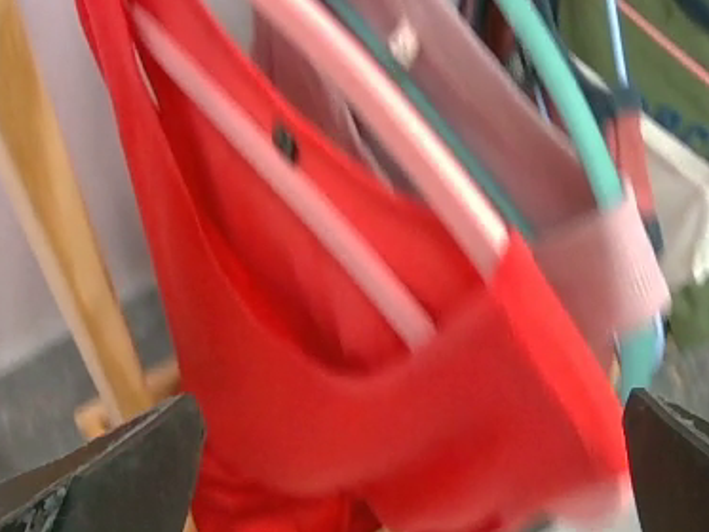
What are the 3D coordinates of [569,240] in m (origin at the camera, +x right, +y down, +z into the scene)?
(0.076, -0.009, 0.260)

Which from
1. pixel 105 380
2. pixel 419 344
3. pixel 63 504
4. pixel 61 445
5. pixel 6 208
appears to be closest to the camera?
pixel 63 504

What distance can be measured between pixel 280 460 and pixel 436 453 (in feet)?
0.65

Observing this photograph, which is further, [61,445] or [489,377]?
[61,445]

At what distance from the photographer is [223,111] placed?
35.8 cm

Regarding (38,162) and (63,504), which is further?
(38,162)

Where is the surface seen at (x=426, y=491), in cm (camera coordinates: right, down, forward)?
(3.5, 10.8, 35.0)

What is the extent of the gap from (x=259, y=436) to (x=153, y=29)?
25.5cm

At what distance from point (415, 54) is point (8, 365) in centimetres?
52.3

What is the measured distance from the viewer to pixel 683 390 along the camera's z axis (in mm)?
713

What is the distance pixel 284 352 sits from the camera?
40.7 centimetres

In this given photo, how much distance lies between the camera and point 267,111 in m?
0.33

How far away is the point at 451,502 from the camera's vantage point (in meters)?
0.33

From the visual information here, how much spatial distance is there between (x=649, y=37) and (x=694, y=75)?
4.3cm

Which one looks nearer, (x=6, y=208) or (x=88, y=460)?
(x=88, y=460)

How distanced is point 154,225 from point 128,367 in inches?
6.31

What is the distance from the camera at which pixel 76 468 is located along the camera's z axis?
107 mm

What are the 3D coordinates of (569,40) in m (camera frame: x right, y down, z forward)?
(0.167, -0.174, 0.576)

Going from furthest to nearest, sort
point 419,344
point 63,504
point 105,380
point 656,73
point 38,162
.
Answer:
point 656,73 > point 105,380 > point 419,344 > point 38,162 > point 63,504

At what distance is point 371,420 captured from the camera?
347 mm

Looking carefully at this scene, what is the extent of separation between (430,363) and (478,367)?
0.03 meters

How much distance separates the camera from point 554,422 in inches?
8.82

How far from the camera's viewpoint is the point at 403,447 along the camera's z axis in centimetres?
33.6
